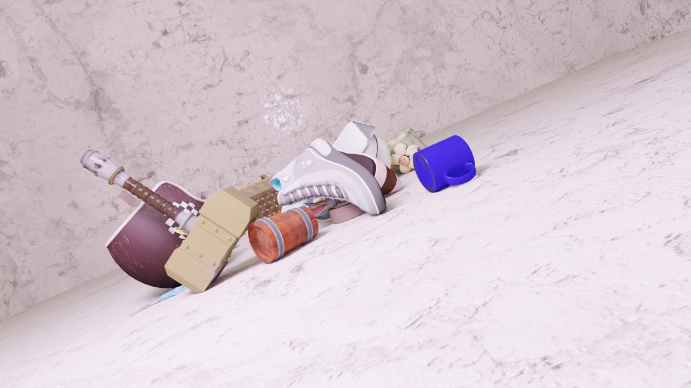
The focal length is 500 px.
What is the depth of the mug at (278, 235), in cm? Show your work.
Edges: (252, 248), (313, 213)
Physical size parallel to the image plane ≈ 13.4 cm
Size in the image = √((313 − 252)² + (248 − 213)²) = 70 px
Depth = focal length × physical size / size in the image = 500 × 13.4 / 70 = 95.7 cm
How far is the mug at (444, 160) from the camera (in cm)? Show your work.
Edges: (417, 177), (472, 153)
Physical size parallel to the image plane ≈ 10.8 cm
Size in the image = √((472 − 417)² + (177 − 153)²) = 60 px
Depth = focal length × physical size / size in the image = 500 × 10.8 / 60 = 90.0 cm
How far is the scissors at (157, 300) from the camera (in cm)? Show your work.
Edges: (129, 314), (185, 286)
Physical size parallel to the image plane ≈ 12.8 cm
Size in the image = √((185 − 129)² + (314 − 286)²) = 63 px
Depth = focal length × physical size / size in the image = 500 × 12.8 / 63 = 101.6 cm
